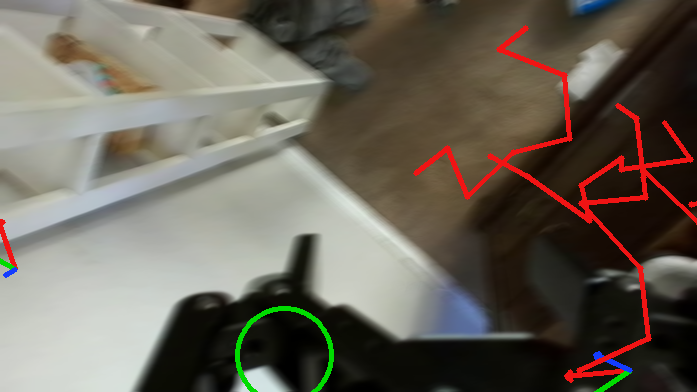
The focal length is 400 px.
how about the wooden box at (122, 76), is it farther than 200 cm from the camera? no
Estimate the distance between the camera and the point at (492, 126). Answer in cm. 112.6 cm
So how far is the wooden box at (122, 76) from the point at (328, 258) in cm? 56.5 cm
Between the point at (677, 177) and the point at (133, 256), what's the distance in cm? 73.6 cm
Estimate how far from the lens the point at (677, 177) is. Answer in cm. 44.0 cm
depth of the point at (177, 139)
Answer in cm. 72.6 cm
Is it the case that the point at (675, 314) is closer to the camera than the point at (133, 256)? yes
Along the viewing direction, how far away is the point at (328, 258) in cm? 96.9 cm
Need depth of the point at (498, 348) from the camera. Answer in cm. 9.3 cm
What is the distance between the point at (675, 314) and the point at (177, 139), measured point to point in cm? 75.1 cm
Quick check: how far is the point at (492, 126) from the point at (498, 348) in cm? 112.0 cm
